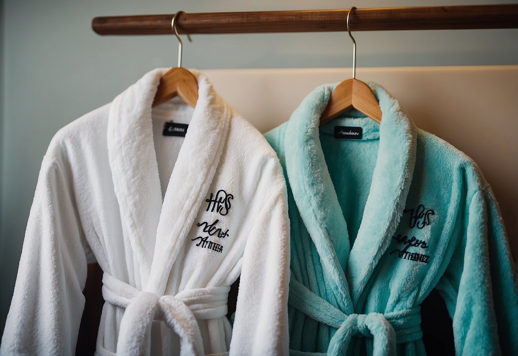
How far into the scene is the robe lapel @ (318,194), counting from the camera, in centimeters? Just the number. 103.5
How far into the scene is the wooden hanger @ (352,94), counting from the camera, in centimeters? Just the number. 108.0
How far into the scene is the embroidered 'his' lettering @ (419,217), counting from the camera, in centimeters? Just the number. 103.0
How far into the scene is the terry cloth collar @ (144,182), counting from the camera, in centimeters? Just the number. 107.2
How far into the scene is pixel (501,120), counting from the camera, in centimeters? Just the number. 111.6
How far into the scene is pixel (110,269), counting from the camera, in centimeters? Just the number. 105.8
